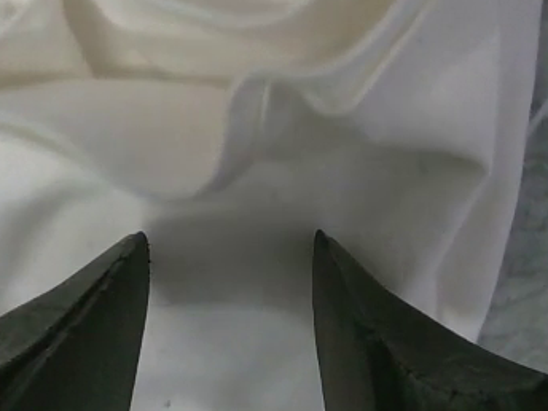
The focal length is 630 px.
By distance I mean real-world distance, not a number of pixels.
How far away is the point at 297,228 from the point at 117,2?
0.222ft

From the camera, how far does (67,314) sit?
0.09 m

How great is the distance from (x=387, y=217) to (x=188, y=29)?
6.3 cm

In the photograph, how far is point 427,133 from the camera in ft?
0.45

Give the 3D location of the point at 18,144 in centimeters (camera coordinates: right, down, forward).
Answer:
(-6.2, -1.5, 14.8)

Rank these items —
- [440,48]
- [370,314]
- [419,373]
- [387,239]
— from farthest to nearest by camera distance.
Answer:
[387,239]
[440,48]
[370,314]
[419,373]

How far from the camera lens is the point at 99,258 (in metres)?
0.12

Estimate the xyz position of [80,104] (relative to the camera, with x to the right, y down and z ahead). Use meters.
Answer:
(-0.045, -0.023, 0.142)

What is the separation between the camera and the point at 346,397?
0.09 meters

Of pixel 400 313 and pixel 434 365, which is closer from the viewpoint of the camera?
pixel 434 365

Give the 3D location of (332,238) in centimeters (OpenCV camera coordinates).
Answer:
(1.3, 0.7, 14.7)

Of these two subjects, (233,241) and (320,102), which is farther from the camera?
(233,241)

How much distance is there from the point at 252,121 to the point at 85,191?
0.151ft

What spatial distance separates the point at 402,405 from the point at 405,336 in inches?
1.09

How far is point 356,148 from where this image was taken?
0.14 m

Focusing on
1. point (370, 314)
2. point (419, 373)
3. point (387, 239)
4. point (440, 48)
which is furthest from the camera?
point (387, 239)

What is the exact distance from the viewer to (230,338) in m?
0.17

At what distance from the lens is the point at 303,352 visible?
17.3cm

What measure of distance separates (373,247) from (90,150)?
0.07m

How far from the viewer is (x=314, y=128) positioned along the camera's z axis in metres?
0.14

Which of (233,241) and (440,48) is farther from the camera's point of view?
(233,241)

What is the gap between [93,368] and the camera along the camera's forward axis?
100 mm

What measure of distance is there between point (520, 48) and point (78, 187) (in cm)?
10.7
